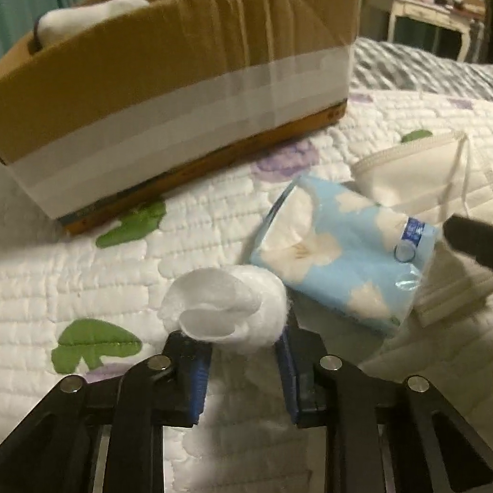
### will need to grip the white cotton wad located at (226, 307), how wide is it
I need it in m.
approx. 0.026 m

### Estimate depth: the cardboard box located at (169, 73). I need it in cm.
approx. 11.0 cm

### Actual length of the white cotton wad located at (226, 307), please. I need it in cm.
approx. 4.0 cm

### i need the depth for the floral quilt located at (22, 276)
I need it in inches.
approx. 5.6 in

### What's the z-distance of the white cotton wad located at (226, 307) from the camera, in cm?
approx. 8.5 cm

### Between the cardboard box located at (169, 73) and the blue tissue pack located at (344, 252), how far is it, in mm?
approx. 107 mm

